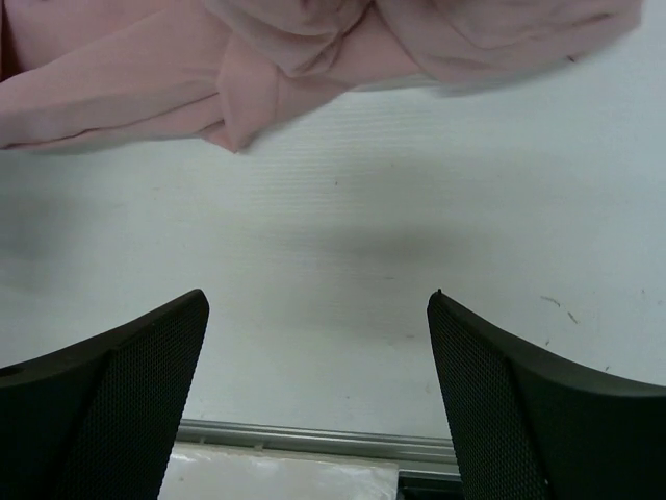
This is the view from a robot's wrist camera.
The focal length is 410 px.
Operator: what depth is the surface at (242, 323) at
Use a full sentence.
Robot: Seen from the camera, the surface at (242, 323) lies at a depth of 323 mm.
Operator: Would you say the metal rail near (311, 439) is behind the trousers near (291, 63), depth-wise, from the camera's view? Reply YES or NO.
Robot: YES
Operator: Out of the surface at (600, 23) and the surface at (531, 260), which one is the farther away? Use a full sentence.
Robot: As for the surface at (600, 23) and the surface at (531, 260), the farther away is the surface at (531, 260).
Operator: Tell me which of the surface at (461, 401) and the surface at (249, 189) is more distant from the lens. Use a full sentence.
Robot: Depth comparison of the surface at (461, 401) and the surface at (249, 189): the farther is the surface at (249, 189).
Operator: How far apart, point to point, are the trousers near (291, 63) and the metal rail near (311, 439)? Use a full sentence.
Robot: The straight-line distance between the trousers near (291, 63) and the metal rail near (311, 439) is 311 mm.
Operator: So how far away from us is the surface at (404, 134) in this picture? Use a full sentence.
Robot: The range from the camera to the surface at (404, 134) is 248 mm.
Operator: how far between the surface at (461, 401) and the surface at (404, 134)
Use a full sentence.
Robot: distance from the surface at (461, 401) to the surface at (404, 134) is roughly 178 mm
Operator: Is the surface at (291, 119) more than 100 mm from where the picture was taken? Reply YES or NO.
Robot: YES
